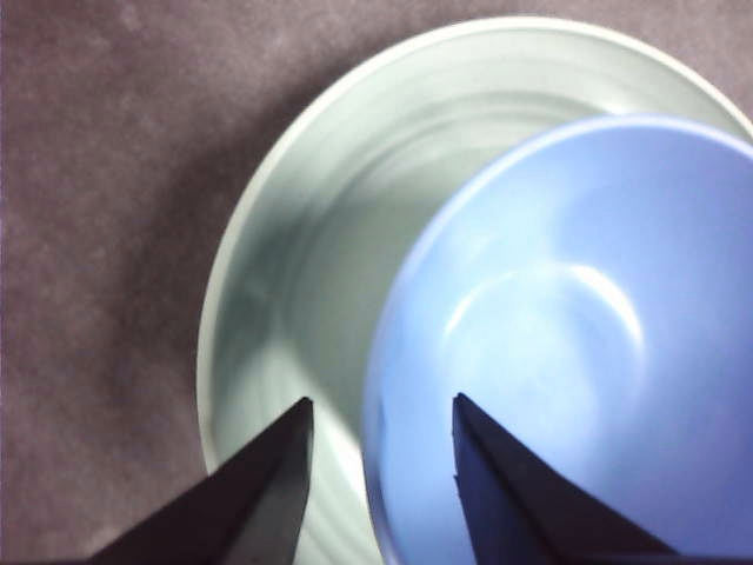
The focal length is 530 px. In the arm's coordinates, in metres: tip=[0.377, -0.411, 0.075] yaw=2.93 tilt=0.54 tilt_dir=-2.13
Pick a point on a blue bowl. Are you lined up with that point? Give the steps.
Blue bowl: pixel (573, 294)
Where the gripper would land: (380, 407)
Error right in the image ≈ 0.067 m
Error up in the image ≈ 0.033 m
Image right, in the arm's axes = (cos(yaw), sin(yaw)) = (cos(2.93), sin(2.93)) = (-0.978, 0.210)
Image up, in the arm's axes = (-sin(yaw), cos(yaw)) = (-0.210, -0.978)
Move = error right × image right + error up × image up = 0.067 × (-0.978, 0.210) + 0.033 × (-0.210, -0.978) = (-0.072, -0.018) m
Goal = tip + move = (0.377, -0.411) + (-0.072, -0.018) = (0.305, -0.429) m
Length of the move = √((-0.072)² + (-0.018)²) = 0.074 m
Lined up (within 0.02 m)? 0.074 ≥ 0.02, so no
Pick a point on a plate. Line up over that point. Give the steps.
Plate: pixel (327, 218)
Where the gripper would land: (380, 407)
Error right in the image ≈ -0.012 m
Error up in the image ≈ 0.054 m
Image right, in the arm's axes = (cos(yaw), sin(yaw)) = (cos(2.93), sin(2.93)) = (-0.978, 0.210)
Image up, in the arm's axes = (-sin(yaw), cos(yaw)) = (-0.210, -0.978)
Move = error right × image right + error up × image up = -0.012 × (-0.978, 0.210) + 0.054 × (-0.210, -0.978) = (0.000, -0.055) m
Goal = tip + move = (0.377, -0.411) + (0.000, -0.055) = (0.377, -0.466) m
Length of the move = √(0.000² + (-0.055)²) = 0.055 m
Lined up to begin with (within 0.02 m)? 0.055 ≥ 0.02, so no
